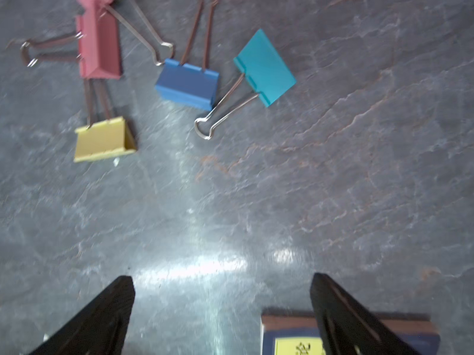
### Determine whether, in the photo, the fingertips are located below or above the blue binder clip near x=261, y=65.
below

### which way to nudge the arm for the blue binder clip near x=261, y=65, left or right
right

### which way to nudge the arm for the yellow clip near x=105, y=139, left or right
left

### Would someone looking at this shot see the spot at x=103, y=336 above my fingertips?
no

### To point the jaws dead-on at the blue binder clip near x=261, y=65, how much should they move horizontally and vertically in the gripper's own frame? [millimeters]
right 34 millimeters / up 89 millimeters

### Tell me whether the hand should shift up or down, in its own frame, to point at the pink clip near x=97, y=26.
up

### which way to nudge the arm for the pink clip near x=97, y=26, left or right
left

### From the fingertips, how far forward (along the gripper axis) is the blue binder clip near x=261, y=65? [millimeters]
about 129 millimeters

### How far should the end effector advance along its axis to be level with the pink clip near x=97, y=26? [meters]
about 0.14 meters

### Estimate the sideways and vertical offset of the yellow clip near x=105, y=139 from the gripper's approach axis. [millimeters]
left 110 millimeters / up 31 millimeters

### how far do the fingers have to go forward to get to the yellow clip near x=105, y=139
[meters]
about 0.12 meters

